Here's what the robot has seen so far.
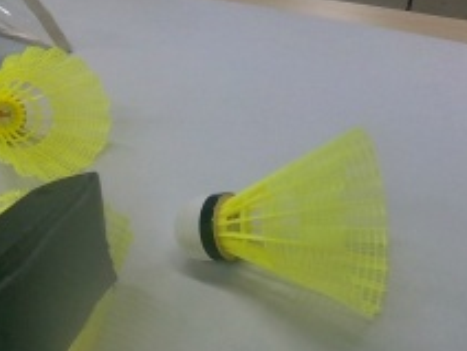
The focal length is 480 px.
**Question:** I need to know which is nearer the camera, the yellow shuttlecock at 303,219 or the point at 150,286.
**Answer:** The yellow shuttlecock at 303,219

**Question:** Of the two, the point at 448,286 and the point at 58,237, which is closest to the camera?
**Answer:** The point at 58,237

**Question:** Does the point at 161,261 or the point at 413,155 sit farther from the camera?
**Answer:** The point at 413,155

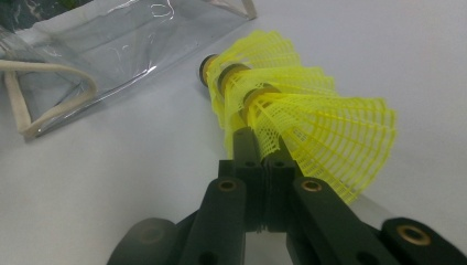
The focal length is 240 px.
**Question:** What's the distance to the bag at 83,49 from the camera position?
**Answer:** 11 inches

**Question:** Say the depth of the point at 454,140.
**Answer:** 5 inches

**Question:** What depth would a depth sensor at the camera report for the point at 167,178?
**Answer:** 6 inches

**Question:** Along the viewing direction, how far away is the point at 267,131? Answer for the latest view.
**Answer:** 4 inches

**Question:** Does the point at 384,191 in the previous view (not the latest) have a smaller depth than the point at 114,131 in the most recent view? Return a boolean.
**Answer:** False

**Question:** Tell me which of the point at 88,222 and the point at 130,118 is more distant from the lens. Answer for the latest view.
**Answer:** The point at 130,118

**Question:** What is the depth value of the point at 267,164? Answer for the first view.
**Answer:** 10 inches

